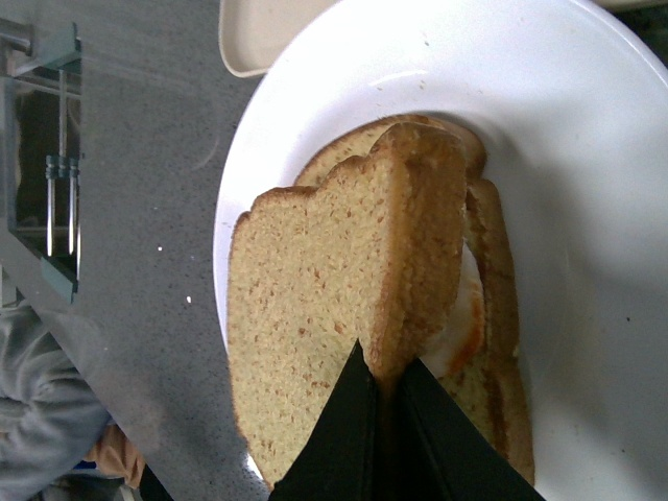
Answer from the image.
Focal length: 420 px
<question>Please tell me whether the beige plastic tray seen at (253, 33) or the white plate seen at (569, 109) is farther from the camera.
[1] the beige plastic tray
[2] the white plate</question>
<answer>[1] the beige plastic tray</answer>
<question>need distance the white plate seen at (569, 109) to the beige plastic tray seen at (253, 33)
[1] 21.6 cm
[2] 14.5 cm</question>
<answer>[1] 21.6 cm</answer>
